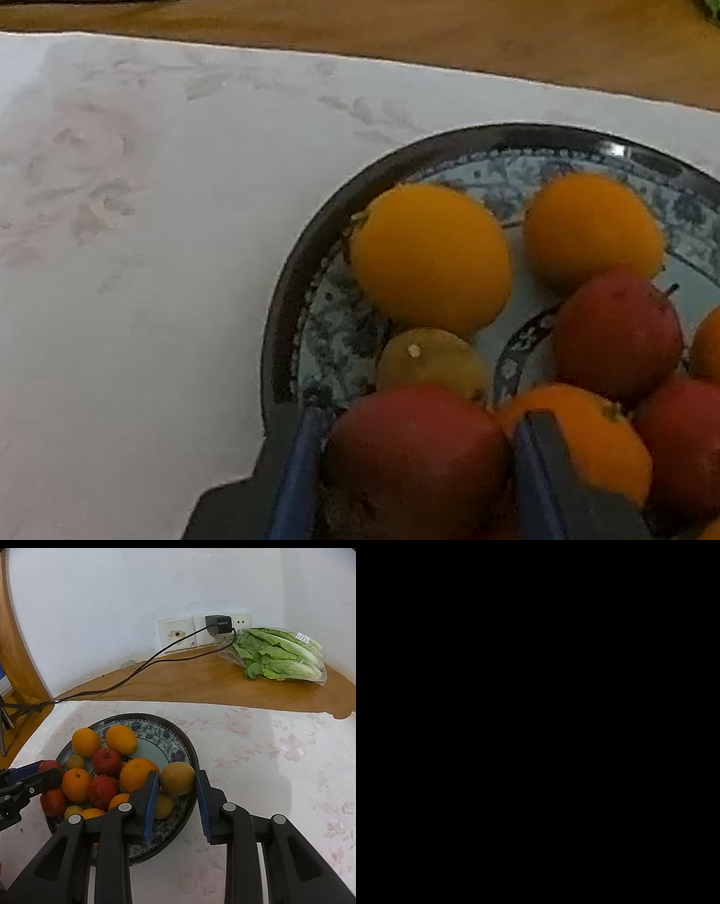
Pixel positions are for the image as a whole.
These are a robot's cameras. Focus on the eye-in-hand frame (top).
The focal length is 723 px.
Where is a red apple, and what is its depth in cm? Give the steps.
Location: (409, 485)
Opposite edges: (363, 507), (493, 415)
Size in the image = √((493 − 363)² + (507 − 415)²) = 159 px
True size ≈ 2.6 cm
Distance = focal length × true size ÷ size in the image = 723 × 2.6 ÷ 159 = 11.8 cm
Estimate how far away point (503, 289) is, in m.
0.163
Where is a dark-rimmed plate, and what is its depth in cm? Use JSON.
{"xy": [557, 141], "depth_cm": 21.6}
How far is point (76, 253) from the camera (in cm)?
17.1
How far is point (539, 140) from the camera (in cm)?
21.4
